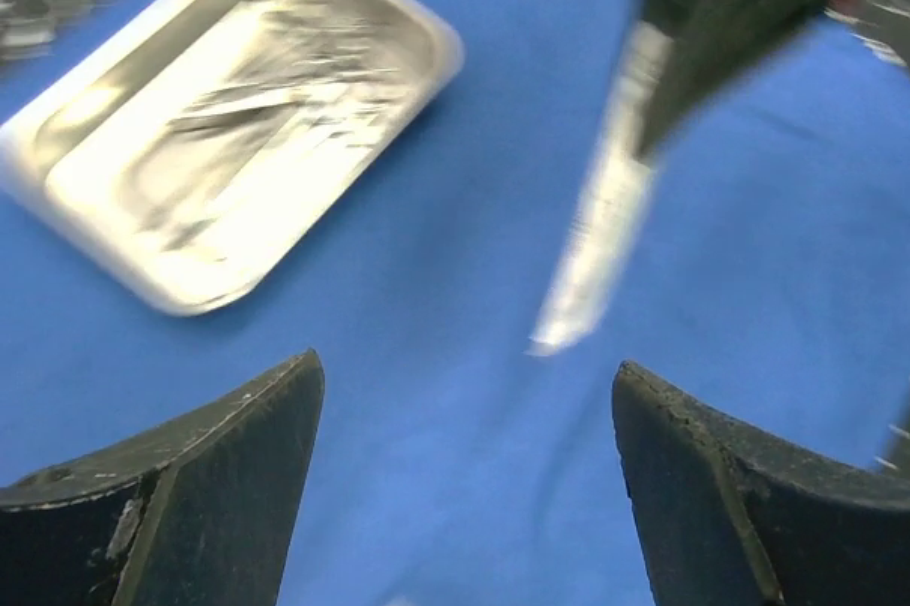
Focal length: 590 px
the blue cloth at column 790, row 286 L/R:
right
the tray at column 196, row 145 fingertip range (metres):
0.31
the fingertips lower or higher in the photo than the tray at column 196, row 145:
lower
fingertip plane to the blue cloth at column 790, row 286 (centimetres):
19
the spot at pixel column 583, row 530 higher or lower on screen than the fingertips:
lower
